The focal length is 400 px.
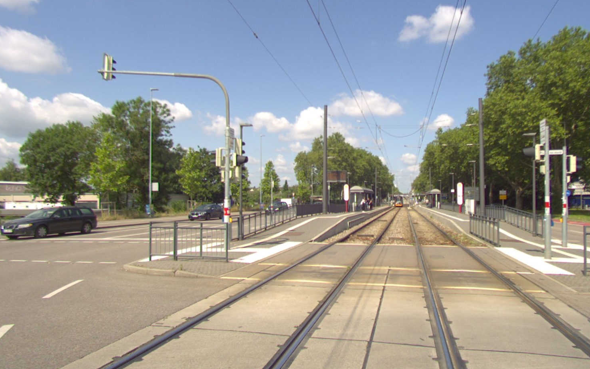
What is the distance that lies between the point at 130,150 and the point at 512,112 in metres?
48.2

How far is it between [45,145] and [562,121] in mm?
65882

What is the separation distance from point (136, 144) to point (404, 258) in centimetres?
5404

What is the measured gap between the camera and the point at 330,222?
22.2 meters

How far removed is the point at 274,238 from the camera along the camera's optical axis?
16.8 m

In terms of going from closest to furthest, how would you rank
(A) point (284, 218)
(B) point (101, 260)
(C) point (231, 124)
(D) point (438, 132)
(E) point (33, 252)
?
(B) point (101, 260) < (C) point (231, 124) < (E) point (33, 252) < (A) point (284, 218) < (D) point (438, 132)

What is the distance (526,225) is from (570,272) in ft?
42.2

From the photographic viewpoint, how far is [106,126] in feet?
180

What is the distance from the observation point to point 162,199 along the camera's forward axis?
60.2 metres

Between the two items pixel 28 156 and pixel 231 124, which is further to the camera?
pixel 28 156

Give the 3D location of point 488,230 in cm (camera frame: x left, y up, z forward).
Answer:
(-728, -166, 1460)

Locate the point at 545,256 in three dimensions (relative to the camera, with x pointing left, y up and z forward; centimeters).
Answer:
(-703, -196, 1082)

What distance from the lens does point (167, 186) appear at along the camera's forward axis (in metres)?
59.6

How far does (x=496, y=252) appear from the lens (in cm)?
1164

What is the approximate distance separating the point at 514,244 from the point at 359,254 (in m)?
6.35

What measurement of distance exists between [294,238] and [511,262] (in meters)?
8.45

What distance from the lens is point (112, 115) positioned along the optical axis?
5540 centimetres

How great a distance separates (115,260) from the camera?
37.2 feet

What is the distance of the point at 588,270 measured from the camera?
27.7 feet

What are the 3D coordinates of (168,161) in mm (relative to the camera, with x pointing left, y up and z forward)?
(19473, 3431, 62950)

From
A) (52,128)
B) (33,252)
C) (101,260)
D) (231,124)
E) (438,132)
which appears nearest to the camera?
(101,260)

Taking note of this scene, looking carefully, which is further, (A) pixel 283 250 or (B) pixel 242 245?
(B) pixel 242 245

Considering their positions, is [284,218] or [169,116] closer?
[284,218]
